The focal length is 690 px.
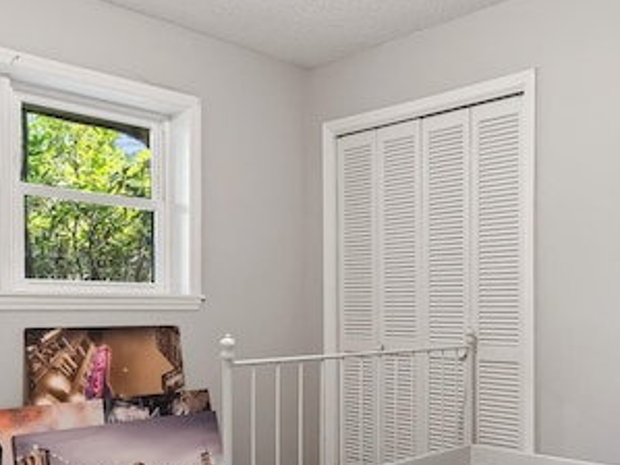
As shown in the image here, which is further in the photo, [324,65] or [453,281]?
[324,65]

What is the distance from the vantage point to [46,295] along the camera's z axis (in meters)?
3.06

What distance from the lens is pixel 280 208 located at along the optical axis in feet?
13.1

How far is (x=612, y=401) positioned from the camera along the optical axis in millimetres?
2650

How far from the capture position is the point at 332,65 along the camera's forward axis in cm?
406

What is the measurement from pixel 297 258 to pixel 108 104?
4.21ft

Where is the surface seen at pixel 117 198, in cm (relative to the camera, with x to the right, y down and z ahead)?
(-92, -15, 347)

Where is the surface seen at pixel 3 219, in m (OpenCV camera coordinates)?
(-1.27, -0.04, 3.03)

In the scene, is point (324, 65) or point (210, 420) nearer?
point (210, 420)

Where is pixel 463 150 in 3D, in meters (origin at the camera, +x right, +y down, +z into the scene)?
(0.75, -0.39, 3.32)

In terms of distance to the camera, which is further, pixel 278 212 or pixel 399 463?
pixel 278 212

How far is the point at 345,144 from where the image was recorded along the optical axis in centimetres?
395

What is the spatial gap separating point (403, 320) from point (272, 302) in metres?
0.78

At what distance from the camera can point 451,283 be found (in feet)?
10.9

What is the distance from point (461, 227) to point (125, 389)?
5.75ft

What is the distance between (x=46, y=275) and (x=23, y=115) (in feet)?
2.32

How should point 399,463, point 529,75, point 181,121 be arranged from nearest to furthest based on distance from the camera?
point 399,463
point 529,75
point 181,121

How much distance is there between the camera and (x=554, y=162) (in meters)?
2.95

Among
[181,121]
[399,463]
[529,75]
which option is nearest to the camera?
[399,463]

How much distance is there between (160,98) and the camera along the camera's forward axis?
11.5 ft

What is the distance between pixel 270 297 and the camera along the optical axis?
12.7 ft

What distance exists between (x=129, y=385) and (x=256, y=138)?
151 cm

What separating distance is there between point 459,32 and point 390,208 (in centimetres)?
93
